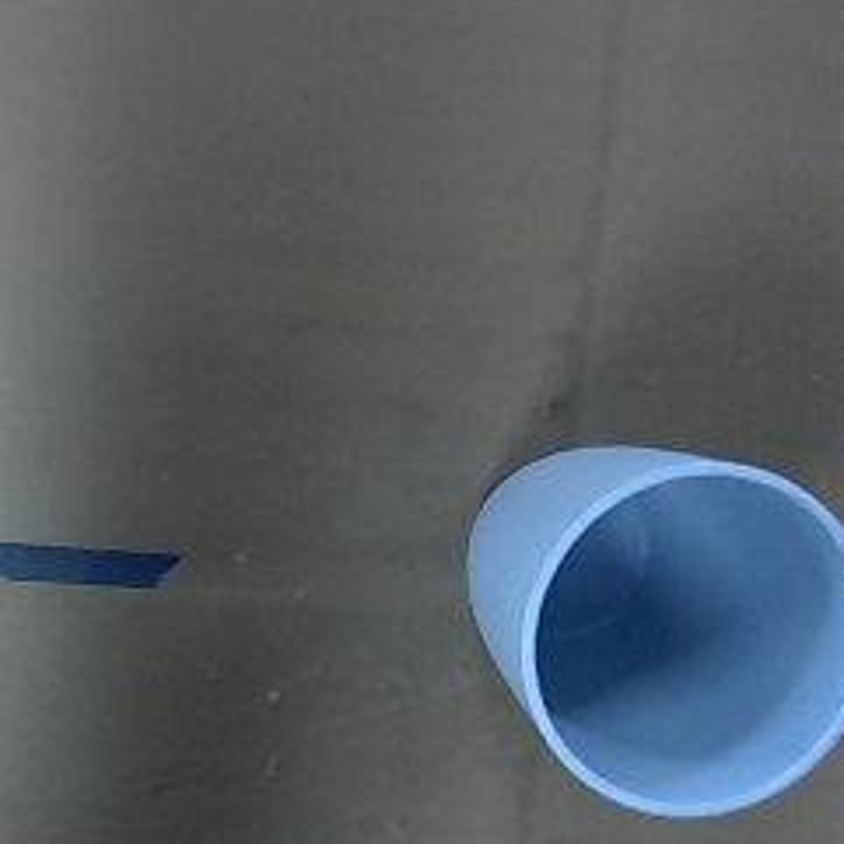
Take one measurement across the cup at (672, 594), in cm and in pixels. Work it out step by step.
True size ≈ 8.1 cm
Endpoints: (672, 453), (672, 814)
Size in the image = 814 - 453 = 361 px
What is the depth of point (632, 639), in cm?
44.5
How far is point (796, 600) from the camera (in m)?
0.38
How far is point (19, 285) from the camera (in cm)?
43.0
